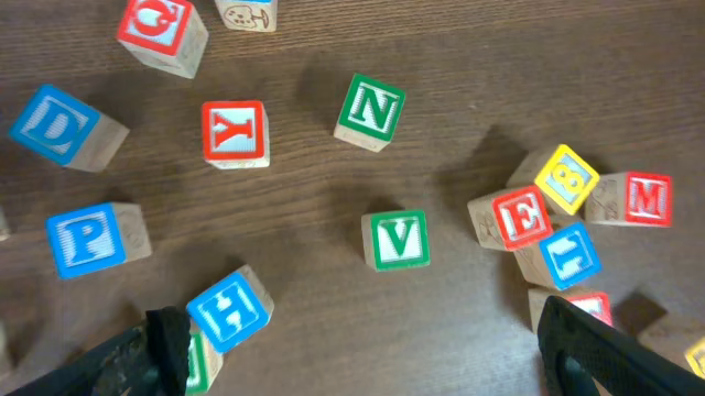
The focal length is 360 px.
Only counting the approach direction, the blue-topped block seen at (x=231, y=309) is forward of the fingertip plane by 6.3 centimeters.
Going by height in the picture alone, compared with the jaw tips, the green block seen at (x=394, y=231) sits higher.
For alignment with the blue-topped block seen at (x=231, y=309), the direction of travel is left.
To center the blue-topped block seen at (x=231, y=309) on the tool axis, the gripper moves 5.9 centimeters left and 5.5 centimeters down.
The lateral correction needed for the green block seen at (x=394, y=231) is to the right.
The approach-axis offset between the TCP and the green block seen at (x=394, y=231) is 9.2 centimeters.
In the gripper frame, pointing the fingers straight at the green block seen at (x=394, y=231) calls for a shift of 2.3 centimeters right and 2.7 centimeters down.
